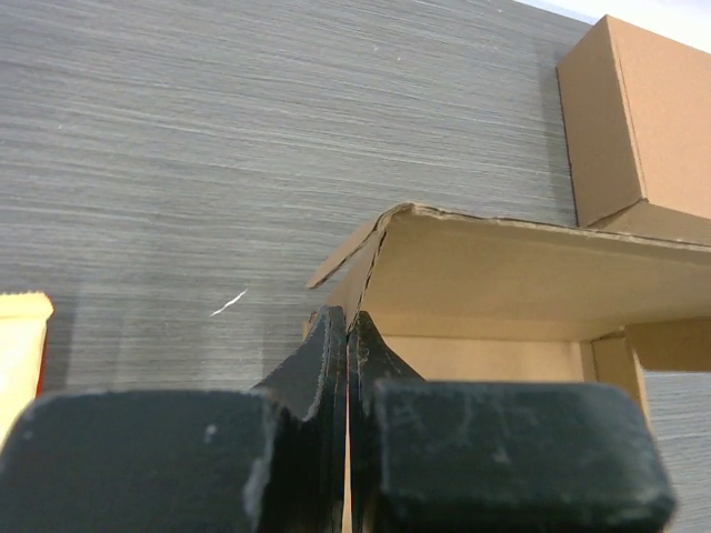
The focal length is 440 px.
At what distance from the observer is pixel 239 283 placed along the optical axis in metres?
0.262

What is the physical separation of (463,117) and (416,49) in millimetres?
73

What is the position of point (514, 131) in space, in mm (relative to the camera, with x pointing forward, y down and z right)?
(376, -119, 137)

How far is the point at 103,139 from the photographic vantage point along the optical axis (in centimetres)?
26.3

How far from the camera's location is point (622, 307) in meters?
0.212

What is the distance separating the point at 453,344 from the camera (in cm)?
28.1

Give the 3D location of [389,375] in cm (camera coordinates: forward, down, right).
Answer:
(8.9, 2.2, 0.7)

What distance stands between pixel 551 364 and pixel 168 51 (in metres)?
0.339

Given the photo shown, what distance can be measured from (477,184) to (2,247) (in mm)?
310

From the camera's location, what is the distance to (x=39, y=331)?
0.175 meters

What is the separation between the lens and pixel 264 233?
27.6cm

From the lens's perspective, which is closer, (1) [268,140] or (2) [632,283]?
(2) [632,283]

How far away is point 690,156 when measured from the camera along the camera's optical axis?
0.340 meters

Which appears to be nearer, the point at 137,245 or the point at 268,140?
the point at 137,245

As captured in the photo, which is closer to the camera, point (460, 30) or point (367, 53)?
point (367, 53)

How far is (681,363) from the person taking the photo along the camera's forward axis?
0.228 meters

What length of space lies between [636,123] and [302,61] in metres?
0.259
